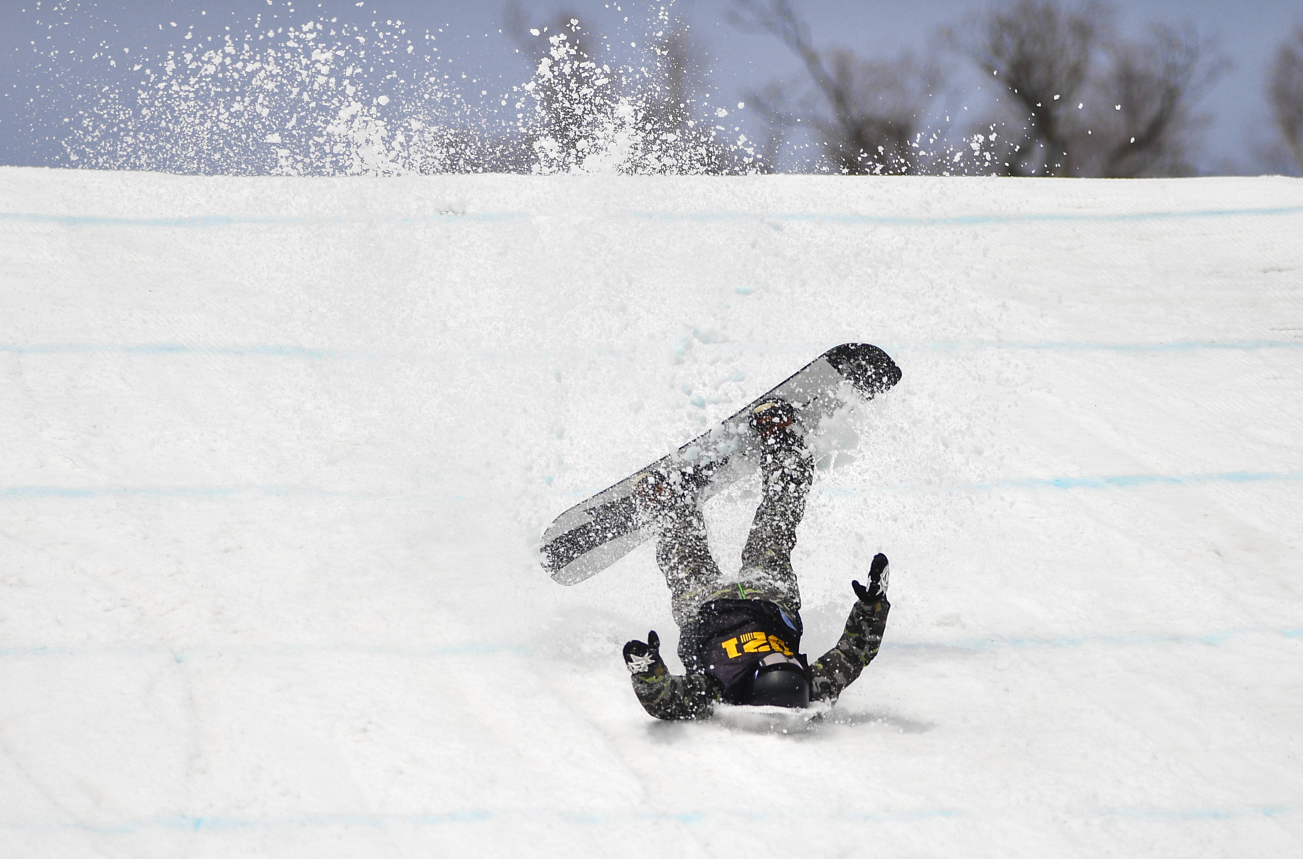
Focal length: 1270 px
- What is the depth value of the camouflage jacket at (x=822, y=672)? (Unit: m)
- About 4.233m.
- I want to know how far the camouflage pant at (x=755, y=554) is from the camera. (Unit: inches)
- About 189.1in.
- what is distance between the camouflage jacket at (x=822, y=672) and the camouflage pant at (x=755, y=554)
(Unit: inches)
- About 26.9in.
